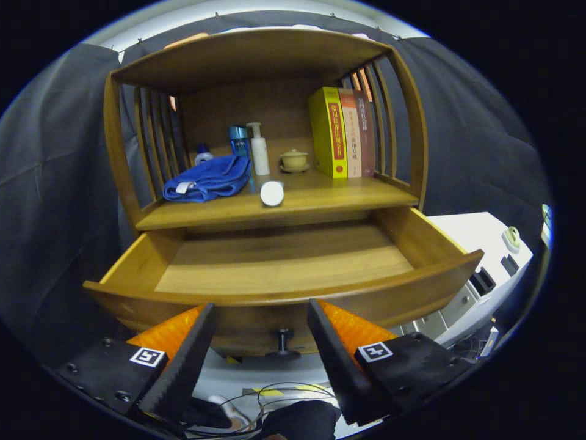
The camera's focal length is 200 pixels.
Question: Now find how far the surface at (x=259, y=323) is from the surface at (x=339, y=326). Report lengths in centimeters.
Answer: 9.3 cm

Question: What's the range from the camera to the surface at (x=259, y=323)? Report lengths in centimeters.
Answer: 16.4 cm

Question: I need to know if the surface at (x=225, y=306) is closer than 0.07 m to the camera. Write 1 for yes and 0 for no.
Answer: 0

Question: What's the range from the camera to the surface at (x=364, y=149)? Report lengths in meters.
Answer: 0.462 m

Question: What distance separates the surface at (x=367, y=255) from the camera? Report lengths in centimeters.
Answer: 38.9 cm

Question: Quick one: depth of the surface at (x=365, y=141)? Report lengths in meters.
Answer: 0.451 m

